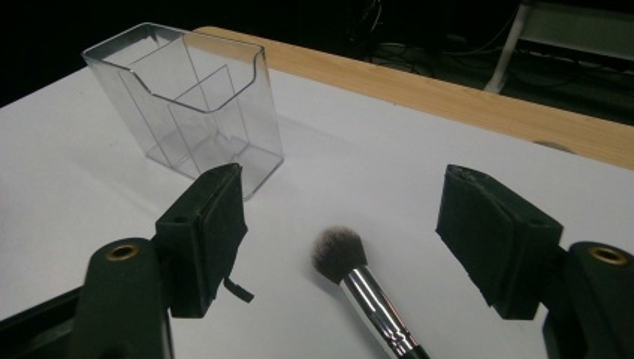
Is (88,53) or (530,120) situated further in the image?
(530,120)

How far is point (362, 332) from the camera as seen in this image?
0.603ft

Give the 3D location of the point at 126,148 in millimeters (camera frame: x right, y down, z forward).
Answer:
(-183, -29, 312)

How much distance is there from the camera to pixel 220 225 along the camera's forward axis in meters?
0.081

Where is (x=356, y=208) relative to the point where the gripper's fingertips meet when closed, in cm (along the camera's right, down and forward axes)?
(2.1, 1.5, 13.2)

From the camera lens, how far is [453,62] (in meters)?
1.681

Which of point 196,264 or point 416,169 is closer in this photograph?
point 196,264

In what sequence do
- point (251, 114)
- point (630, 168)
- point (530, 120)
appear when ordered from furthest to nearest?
point (530, 120)
point (630, 168)
point (251, 114)

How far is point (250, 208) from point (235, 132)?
6.4 cm

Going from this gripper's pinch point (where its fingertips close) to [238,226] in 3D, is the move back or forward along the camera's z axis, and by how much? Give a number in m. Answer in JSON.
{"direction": "back", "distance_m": 0.018}

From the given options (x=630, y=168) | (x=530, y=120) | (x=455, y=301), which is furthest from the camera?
(x=530, y=120)

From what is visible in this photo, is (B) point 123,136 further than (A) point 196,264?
Yes

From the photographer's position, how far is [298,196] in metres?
0.256

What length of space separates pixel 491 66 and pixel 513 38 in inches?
13.32

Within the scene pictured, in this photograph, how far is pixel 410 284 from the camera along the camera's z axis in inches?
7.90

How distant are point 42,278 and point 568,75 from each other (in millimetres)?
1976

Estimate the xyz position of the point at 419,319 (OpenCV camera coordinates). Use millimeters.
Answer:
(59, 81, 187)

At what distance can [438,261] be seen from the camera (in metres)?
0.210

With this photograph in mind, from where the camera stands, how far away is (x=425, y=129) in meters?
0.300

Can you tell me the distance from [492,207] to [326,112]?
265 mm

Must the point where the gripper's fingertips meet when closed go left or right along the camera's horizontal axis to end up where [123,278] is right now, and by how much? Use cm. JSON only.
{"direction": "left", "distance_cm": 4.4}

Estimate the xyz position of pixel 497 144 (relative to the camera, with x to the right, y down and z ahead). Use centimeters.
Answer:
(15.6, -3.0, 27.9)

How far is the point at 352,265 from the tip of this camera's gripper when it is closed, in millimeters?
88

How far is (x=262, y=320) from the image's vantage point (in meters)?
0.193

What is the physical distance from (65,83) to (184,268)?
18.38 inches

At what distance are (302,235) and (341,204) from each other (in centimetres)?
4.0

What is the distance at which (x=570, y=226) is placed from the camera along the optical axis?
220mm
